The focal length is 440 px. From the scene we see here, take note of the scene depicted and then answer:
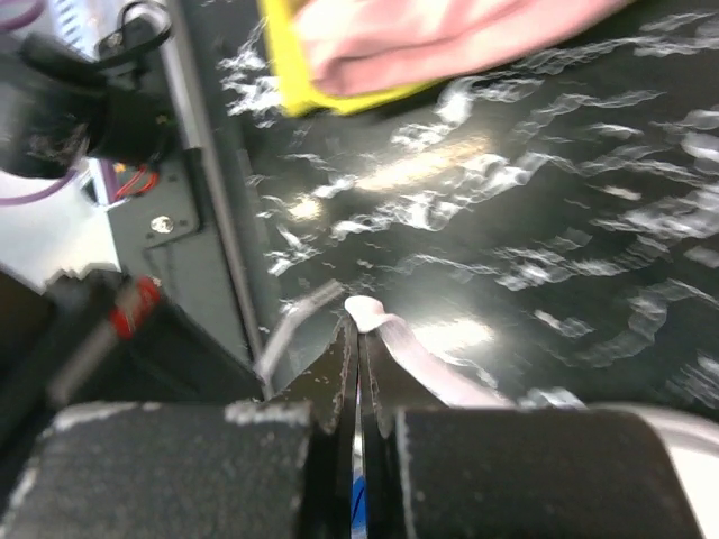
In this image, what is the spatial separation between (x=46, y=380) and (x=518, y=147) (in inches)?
10.80

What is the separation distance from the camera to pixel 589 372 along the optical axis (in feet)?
0.911

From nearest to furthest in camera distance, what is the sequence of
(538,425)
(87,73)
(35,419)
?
1. (538,425)
2. (35,419)
3. (87,73)

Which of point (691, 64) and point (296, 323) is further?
point (296, 323)

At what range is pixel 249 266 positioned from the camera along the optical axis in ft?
1.207

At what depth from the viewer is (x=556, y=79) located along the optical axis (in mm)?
274

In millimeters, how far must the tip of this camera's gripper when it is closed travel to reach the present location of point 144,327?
80

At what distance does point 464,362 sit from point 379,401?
23.8cm

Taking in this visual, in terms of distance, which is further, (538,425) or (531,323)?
(531,323)

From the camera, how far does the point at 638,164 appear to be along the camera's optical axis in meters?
0.260

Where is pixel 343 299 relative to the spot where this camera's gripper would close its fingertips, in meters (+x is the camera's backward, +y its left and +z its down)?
(-0.189, 0.014, 0.000)

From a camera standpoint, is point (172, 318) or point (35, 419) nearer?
point (35, 419)

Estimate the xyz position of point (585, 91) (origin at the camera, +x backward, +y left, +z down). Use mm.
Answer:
(-268, -137, -112)

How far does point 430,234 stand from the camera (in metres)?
0.310

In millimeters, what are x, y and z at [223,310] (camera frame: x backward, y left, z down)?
(-378, 121, 31)

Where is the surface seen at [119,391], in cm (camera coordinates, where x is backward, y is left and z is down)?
(-16.8, 9.4, 4.5)

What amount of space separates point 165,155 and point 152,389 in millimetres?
267

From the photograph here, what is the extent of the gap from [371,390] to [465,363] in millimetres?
232

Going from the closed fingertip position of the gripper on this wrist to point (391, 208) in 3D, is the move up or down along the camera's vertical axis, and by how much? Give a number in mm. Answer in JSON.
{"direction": "up", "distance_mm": 67}

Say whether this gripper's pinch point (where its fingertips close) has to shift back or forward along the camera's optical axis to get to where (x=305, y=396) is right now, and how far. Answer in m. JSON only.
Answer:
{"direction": "back", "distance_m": 0.066}

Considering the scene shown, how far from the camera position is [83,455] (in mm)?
32

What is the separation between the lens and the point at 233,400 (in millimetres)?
210

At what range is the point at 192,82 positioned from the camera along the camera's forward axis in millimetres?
377

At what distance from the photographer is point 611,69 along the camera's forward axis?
0.262 m

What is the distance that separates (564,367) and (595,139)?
0.144 metres

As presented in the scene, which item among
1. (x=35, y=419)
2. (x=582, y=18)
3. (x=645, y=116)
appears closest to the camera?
(x=35, y=419)

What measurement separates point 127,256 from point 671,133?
0.436m
